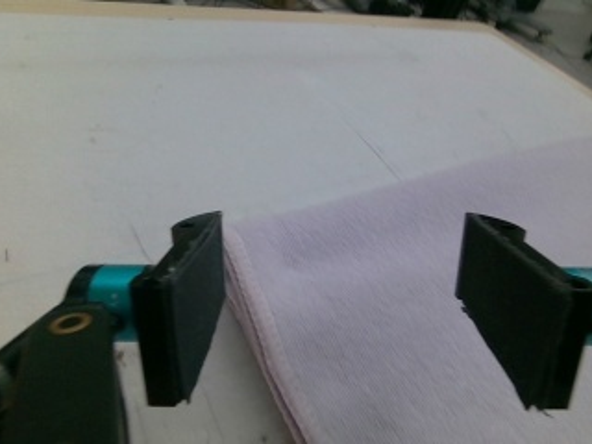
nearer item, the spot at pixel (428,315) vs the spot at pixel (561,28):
spot at pixel (428,315)
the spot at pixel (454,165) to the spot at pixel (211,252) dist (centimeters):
21.1
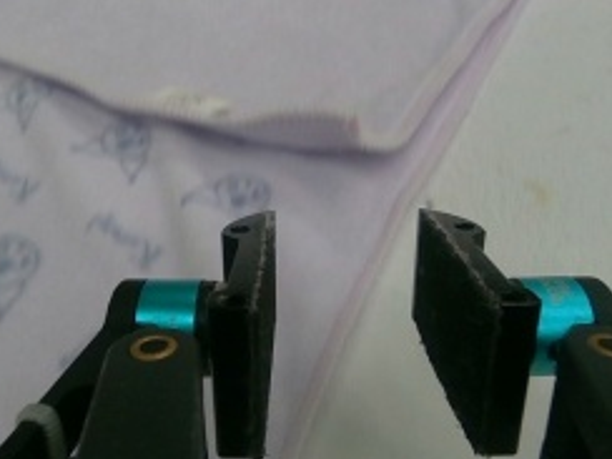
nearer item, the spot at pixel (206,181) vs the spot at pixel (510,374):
spot at pixel (510,374)
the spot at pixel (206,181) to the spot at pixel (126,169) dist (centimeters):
3.0
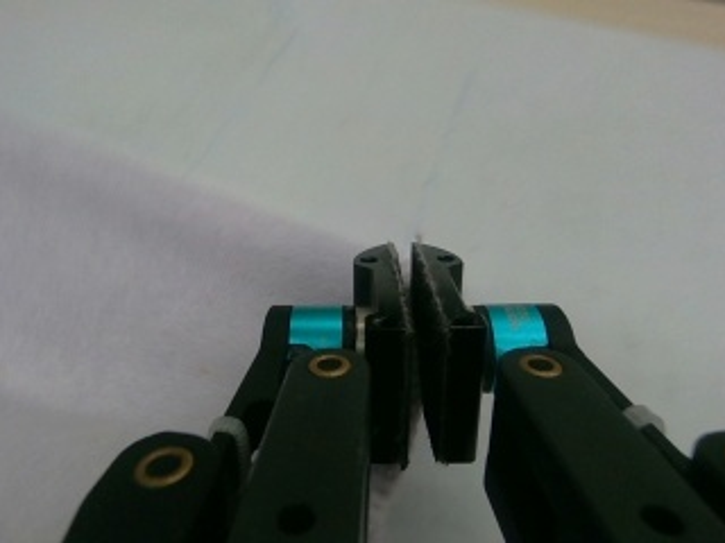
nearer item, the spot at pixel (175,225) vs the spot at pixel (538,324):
spot at pixel (538,324)
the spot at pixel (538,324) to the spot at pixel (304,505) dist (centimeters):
5.0
